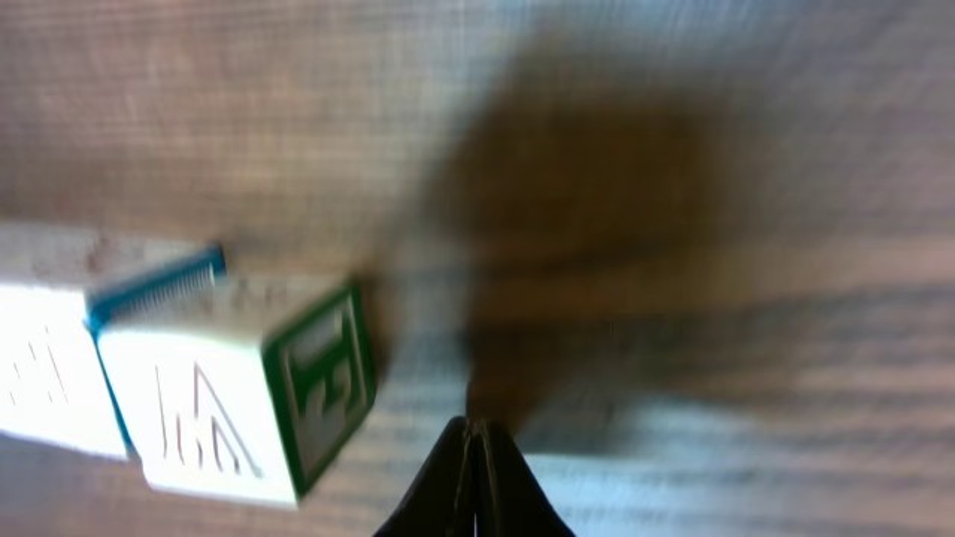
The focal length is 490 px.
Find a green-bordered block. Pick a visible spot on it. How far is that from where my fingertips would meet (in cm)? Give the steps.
Where the fingertips would meet: at (472, 444), depth ≈ 9.5 cm
Green-bordered block: at (240, 373), depth ≈ 6.9 cm
Forward = object depth - fingertip depth = 6.9 - 9.5 = -2.6 cm
Right of the fingertips ≈ -3.3 cm
Down from the fingertips ≈ -1.9 cm
Distance = sqrt(forward^2 + right^2 + down^2) = sqrt((-2.6)^2 + (-3.3)^2 + (-1.9)^2) = 4.6 cm
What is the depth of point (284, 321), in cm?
7.6
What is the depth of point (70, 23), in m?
0.091
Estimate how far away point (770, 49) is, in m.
0.066
